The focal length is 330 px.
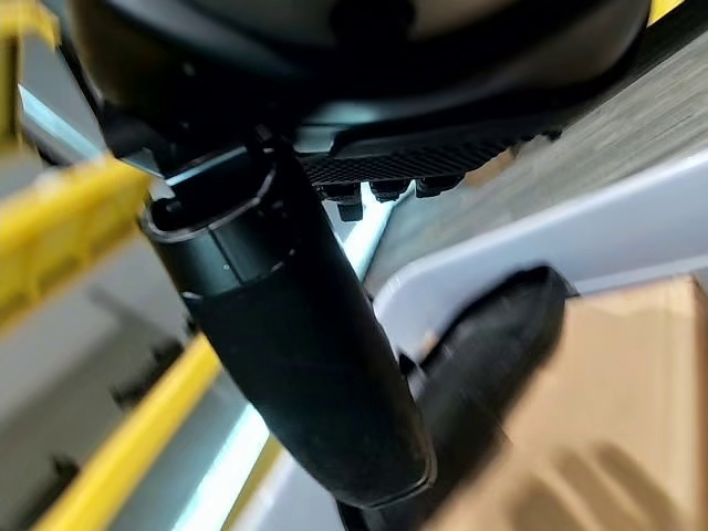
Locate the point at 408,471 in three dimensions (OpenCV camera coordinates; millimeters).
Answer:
(14, 51, 86)

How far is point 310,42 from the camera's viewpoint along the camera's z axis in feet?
0.146

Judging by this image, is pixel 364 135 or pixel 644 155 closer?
pixel 364 135

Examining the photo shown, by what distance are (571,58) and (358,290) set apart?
0.053m

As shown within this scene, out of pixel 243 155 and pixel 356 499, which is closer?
pixel 243 155

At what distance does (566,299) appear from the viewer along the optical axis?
0.290 metres

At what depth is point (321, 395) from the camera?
0.224 feet

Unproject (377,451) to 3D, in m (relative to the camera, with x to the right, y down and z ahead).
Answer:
(0.006, 0.042, 0.080)

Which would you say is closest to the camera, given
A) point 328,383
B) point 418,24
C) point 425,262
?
point 418,24

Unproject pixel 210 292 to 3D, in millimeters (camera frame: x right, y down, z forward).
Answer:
(-25, 3, 58)

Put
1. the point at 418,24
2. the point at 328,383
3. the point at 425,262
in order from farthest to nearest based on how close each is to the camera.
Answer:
the point at 425,262 → the point at 328,383 → the point at 418,24

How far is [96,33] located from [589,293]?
0.342 metres

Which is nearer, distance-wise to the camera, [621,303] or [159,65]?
[159,65]

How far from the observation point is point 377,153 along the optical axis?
0.211 ft

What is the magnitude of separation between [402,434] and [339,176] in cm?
6.4

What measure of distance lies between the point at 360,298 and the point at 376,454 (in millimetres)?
40

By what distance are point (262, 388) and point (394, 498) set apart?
0.171 ft

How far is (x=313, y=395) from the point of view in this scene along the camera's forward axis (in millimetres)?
68

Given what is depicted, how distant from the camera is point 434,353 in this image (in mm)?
343

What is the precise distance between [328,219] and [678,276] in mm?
299

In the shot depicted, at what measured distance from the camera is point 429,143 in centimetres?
6.3

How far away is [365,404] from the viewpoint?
0.072 meters

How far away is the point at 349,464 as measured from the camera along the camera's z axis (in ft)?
0.260
